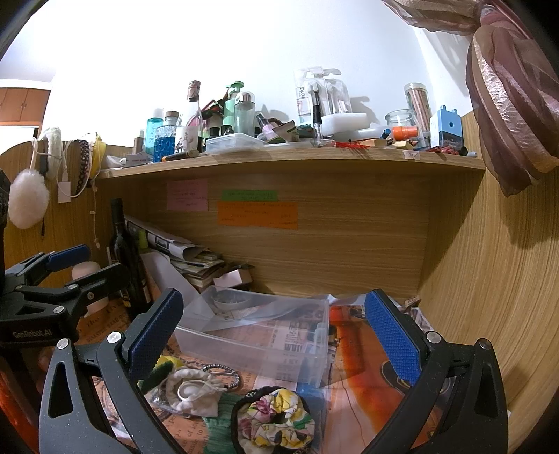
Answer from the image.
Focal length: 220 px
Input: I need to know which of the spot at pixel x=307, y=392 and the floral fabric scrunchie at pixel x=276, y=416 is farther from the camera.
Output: the spot at pixel x=307, y=392
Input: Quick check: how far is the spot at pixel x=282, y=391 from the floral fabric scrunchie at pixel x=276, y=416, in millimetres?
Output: 36 mm
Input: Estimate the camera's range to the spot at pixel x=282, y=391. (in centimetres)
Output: 20.9 cm
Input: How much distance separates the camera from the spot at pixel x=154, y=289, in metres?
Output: 0.413 m
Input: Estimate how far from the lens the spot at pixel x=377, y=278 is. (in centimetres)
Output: 46.4 cm
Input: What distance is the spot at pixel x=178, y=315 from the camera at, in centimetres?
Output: 9.6 cm
